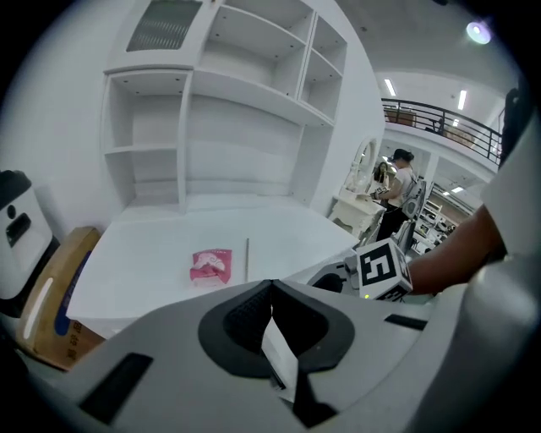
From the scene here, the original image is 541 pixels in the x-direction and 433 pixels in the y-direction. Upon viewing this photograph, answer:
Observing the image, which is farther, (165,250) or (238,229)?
(238,229)

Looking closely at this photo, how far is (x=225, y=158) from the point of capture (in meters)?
0.64

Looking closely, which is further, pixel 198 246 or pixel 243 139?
pixel 243 139

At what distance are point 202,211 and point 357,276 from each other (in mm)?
540

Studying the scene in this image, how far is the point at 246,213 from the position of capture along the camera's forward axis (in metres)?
0.56

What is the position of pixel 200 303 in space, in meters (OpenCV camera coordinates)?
(-0.041, 0.051, 0.063)

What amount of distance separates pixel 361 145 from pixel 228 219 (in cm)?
170.6

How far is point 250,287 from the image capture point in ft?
0.29

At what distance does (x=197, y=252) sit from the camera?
0.29 metres

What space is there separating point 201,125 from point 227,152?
0.19 meters

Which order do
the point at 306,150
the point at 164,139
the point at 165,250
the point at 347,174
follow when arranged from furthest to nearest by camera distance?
the point at 347,174 → the point at 306,150 → the point at 164,139 → the point at 165,250

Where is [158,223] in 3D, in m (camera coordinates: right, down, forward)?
(-0.382, 0.021, 0.360)

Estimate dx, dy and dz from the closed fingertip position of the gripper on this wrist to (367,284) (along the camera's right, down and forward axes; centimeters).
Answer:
(12.7, 3.9, 3.0)

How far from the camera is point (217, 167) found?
0.64 meters

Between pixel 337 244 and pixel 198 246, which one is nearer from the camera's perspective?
pixel 198 246

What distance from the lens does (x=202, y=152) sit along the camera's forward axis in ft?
1.85

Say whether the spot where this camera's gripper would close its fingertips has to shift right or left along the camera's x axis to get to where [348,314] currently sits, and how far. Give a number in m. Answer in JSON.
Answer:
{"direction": "right", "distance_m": 0.032}

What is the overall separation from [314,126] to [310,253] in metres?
0.76

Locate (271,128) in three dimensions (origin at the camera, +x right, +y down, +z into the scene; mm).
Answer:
(15, -527, 670)

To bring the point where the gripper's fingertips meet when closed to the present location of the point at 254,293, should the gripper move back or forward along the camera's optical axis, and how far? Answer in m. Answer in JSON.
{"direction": "back", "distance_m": 0.029}

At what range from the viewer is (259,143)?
0.68 metres

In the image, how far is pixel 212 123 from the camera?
20.35 inches

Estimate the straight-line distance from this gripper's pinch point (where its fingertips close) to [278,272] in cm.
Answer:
21.8

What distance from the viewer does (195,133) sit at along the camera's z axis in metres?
0.50

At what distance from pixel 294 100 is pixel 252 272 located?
2.146 feet

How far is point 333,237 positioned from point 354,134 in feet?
4.15

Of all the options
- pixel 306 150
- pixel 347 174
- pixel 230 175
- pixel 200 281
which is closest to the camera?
pixel 200 281
